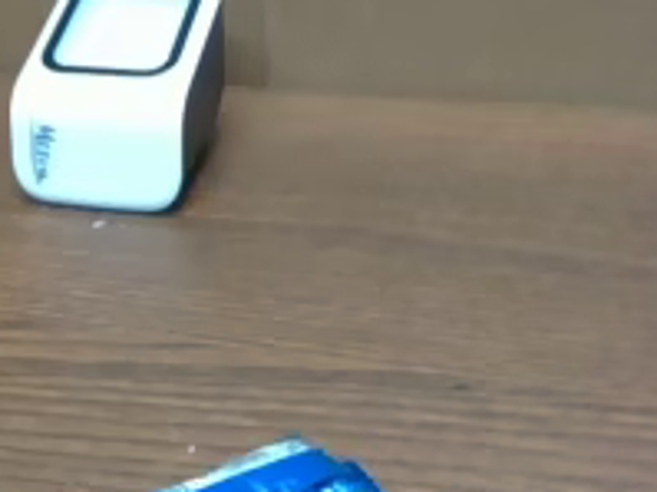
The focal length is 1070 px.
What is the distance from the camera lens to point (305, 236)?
50.7cm

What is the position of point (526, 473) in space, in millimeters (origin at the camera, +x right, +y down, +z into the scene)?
(63, 73, 376)

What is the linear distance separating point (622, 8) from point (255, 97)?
0.210m

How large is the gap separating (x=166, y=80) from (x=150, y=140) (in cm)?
3.1

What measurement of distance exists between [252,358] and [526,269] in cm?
13.1

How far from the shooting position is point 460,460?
1.252 feet

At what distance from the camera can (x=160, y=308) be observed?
455 millimetres

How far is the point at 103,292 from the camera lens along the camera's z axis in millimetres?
464

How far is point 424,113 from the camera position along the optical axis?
61.7cm

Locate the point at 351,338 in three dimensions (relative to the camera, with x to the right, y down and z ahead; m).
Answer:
(0.007, 0.036, 0.439)

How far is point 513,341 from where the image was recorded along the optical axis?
43.9 centimetres

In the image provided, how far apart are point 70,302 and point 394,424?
15.1cm

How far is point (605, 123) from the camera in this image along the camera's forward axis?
1.990 feet

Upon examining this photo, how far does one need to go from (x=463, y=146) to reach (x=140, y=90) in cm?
18.1

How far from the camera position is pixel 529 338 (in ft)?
1.446

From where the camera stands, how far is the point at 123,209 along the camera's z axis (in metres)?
0.524

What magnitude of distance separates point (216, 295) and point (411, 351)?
3.43 inches

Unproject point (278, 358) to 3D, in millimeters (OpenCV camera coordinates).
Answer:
(-21, 43, 428)
